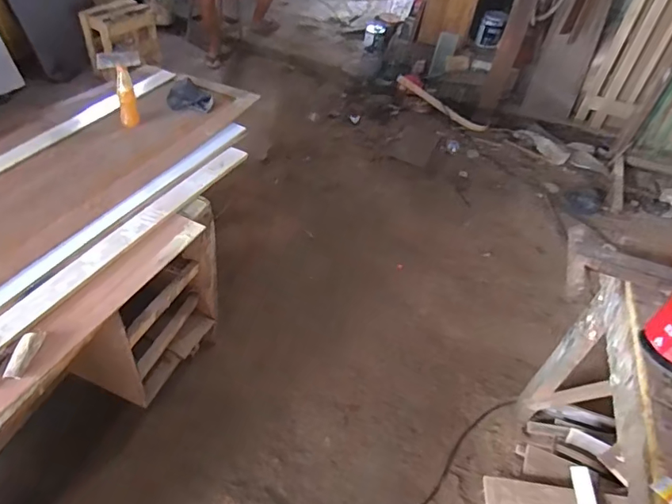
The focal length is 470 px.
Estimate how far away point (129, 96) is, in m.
1.478
